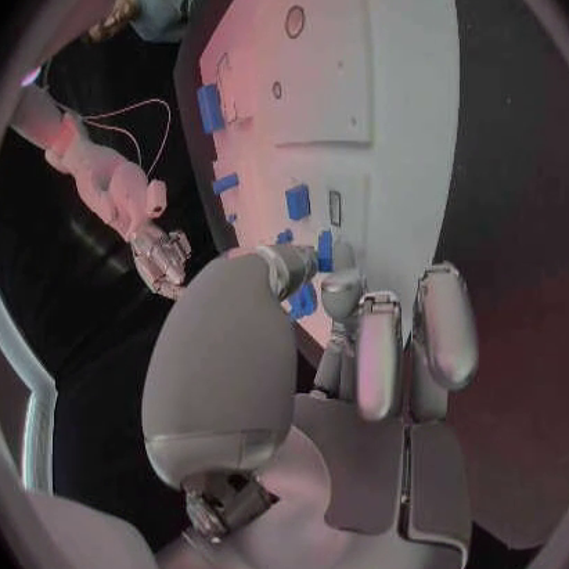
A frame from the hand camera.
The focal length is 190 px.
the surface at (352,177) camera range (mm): 117
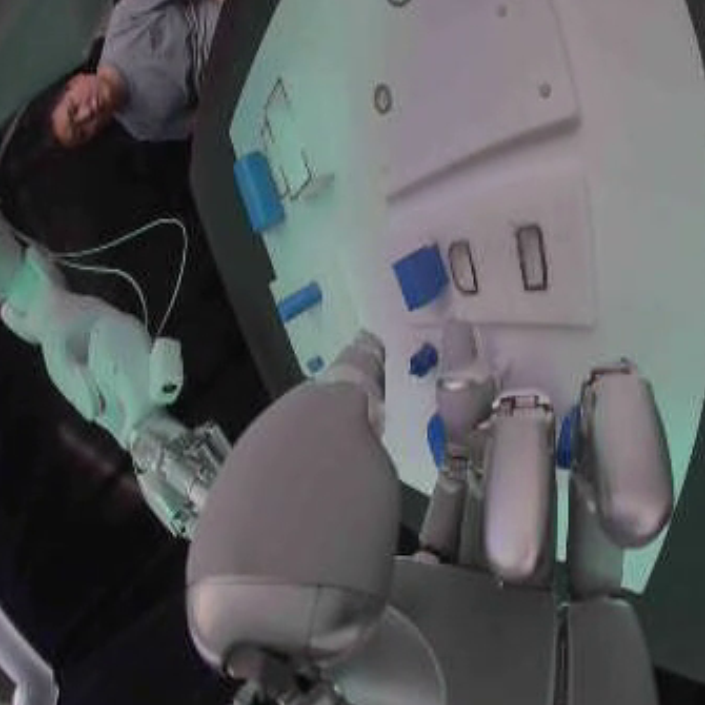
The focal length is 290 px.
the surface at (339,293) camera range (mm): 240
